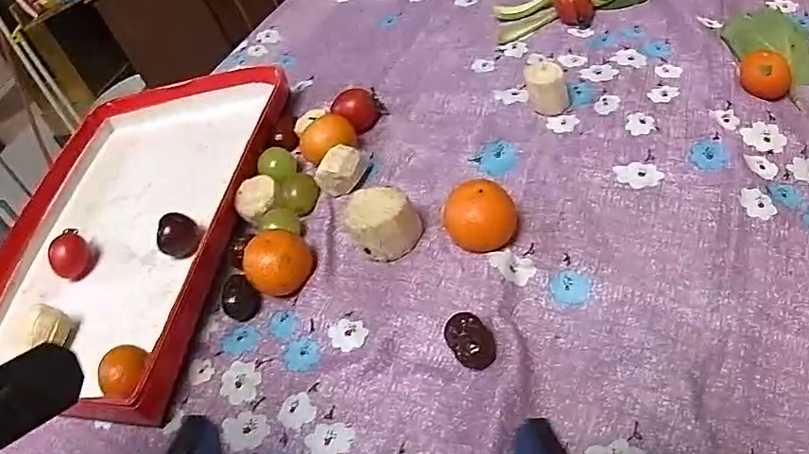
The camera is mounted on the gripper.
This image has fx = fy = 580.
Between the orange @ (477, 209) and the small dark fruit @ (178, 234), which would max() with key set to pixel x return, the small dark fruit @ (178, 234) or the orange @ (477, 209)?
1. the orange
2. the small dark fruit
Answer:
1.
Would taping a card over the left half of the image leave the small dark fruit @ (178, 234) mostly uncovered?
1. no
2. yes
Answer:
1.
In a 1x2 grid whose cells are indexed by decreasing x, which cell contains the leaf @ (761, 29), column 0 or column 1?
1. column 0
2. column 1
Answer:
1.
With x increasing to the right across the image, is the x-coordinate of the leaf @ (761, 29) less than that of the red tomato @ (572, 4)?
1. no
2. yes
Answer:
1.
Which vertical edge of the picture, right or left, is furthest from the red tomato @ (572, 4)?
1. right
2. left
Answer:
2.
